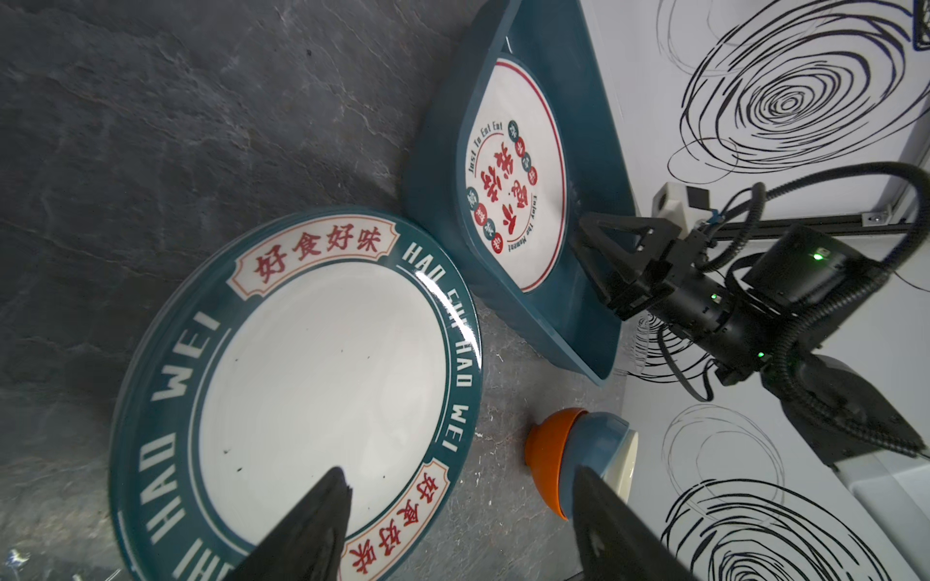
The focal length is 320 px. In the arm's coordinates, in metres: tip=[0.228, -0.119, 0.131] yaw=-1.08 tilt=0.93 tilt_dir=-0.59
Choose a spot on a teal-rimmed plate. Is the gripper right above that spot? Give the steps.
Teal-rimmed plate: at (311, 383)
Spot straight below the gripper: (293, 391)
Error right in the image ~ 0.009 m
Error up in the image ~ 0.002 m
Image right, in the arm's axes = (cos(yaw), sin(yaw)) = (cos(-1.08), sin(-1.08)) = (0.471, -0.882)
Image up, in the arm's axes = (-sin(yaw), cos(yaw)) = (0.882, 0.471)
Move = error right * image right + error up * image up = 0.009 * (0.471, -0.882) + 0.002 * (0.882, 0.471) = (0.006, -0.007) m
Goal = tip + move = (0.228, -0.119) + (0.006, -0.007) = (0.234, -0.126) m
Length of the move = sqrt(0.006**2 + (-0.007)**2) = 0.009 m
Lined up (within 0.02 m)? 0.009 < 0.02, so yes
